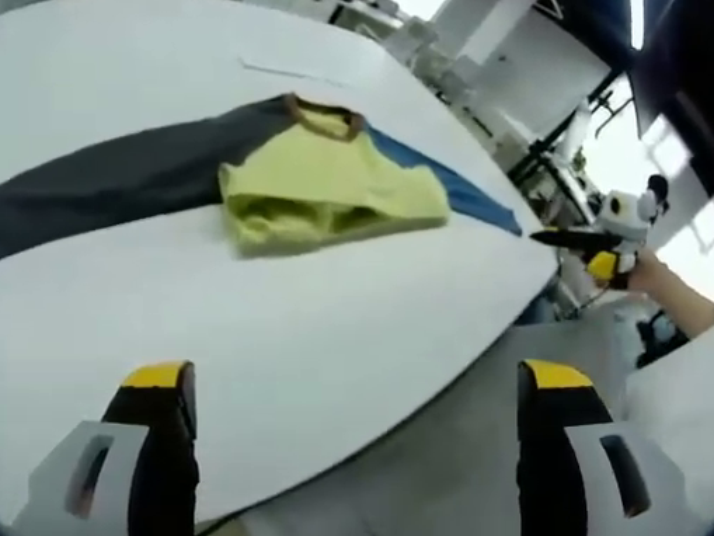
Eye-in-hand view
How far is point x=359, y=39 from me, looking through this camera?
That's 95.1 centimeters.
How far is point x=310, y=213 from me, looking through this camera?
That's 27.2 centimeters.
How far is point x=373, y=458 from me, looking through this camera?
That's 21.2 centimeters.
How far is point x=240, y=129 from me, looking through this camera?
That's 31.1 centimeters.
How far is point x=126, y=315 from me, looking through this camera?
That's 16.7 centimeters.
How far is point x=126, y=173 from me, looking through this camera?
That's 20.9 centimeters.
